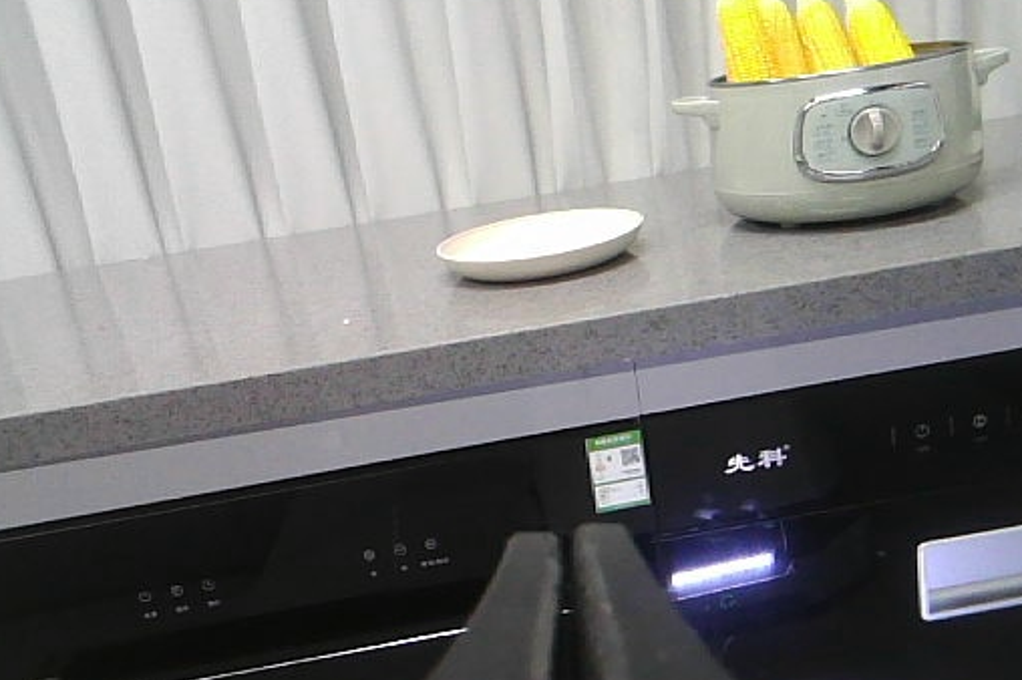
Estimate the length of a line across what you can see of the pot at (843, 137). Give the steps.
Real span ≈ 23.3 cm
Edges: (712, 160), (980, 115)
Apparent span = √((980 - 712)² + (160 - 115)²) = 272 px
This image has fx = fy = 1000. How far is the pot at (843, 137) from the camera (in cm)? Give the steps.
Depth = focal length × real span / apparent span = 1000 × 23.3 / 272 = 85.7 cm
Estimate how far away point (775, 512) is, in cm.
82.3
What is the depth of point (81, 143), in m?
1.305
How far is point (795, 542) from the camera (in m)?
0.833
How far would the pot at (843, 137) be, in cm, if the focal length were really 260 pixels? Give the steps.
Depth = focal length × real span / apparent span = 260 × 23.3 / 272 = 22.3 cm
